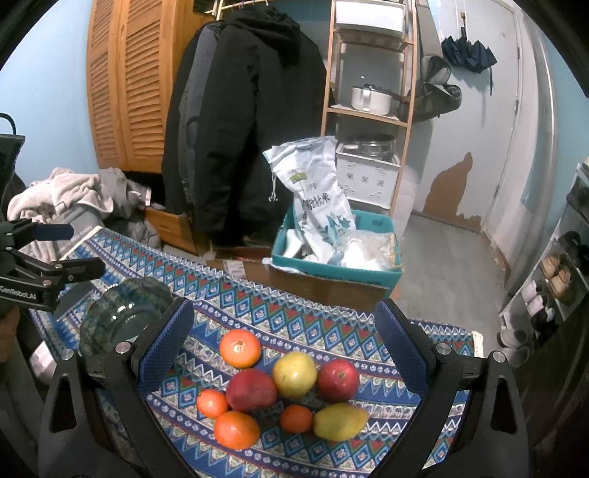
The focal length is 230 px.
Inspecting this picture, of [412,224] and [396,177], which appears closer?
[396,177]

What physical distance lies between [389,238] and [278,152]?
353 mm

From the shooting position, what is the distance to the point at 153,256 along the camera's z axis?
1.714 ft

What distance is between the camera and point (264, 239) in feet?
3.251

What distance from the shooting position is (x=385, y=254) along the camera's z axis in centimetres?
54.8

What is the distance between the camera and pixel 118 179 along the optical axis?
2.680ft

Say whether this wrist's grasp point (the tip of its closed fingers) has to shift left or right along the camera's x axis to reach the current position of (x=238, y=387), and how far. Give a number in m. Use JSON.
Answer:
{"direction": "left", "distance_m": 0.064}

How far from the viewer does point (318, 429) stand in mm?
227

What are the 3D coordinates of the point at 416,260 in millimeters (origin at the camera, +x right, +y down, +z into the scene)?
(737, 124, 1115)

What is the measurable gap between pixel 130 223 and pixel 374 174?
108.7 centimetres

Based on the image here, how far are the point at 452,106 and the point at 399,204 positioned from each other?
0.607 m

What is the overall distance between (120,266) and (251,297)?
0.393 metres

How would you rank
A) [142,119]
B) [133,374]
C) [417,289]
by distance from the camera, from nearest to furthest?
[133,374] → [142,119] → [417,289]

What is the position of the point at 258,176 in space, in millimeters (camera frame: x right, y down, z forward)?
(-83, -193, 697)

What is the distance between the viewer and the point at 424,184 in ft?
4.479

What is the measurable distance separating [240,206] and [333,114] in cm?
56.6

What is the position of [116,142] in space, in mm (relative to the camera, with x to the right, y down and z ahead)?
(-836, -475, 820)

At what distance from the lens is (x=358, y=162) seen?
0.691 metres

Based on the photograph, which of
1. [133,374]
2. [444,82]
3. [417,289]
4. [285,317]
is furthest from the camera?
[417,289]

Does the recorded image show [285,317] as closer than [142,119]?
Yes

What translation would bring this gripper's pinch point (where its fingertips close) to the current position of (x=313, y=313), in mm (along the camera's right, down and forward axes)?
(51, 105, 279)

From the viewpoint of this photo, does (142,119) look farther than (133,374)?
Yes

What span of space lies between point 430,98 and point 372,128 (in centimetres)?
34.3

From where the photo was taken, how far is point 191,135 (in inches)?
23.55

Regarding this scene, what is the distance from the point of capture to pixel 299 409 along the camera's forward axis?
0.843 ft

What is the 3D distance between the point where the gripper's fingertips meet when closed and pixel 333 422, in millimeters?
246

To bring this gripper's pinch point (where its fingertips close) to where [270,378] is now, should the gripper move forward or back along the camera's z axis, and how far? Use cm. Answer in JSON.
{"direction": "forward", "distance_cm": 15.7}
